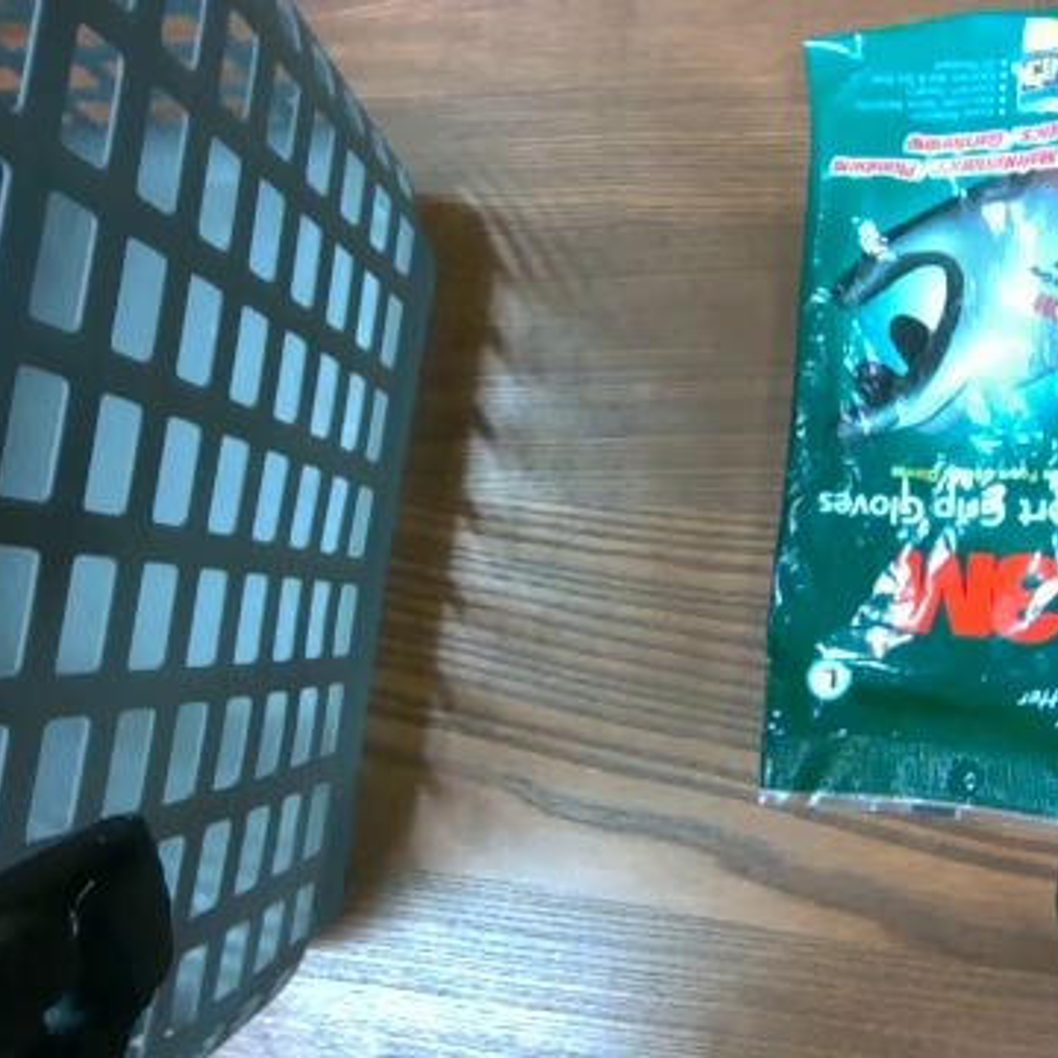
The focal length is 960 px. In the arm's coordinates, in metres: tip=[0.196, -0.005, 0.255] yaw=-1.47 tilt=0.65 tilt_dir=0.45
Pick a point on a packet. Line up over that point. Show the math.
Packet: pixel (983, 571)
Where the gripper would land: (801, 728)
Error right in the image ≈ 0.063 m
Error up in the image ≈ 0.055 m
Image right, in the arm's axes = (cos(yaw), sin(yaw)) = (cos(-1.47), sin(-1.47)) = (0.101, -0.995)
Image up, in the arm's axes = (-sin(yaw), cos(yaw)) = (0.995, 0.101)
Move = error right · image right + error up · image up = 0.063 · (0.101, -0.995) + 0.055 · (0.995, 0.101) = (0.061, -0.057) m
Goal = tip + move = (0.196, -0.005) + (0.061, -0.057) = (0.257, -0.062) m
Distance to move = √(0.061² + (-0.057)²) = 0.083 m
Lined up before moving (within 0.02 m)? 0.083 ≥ 0.02, so no
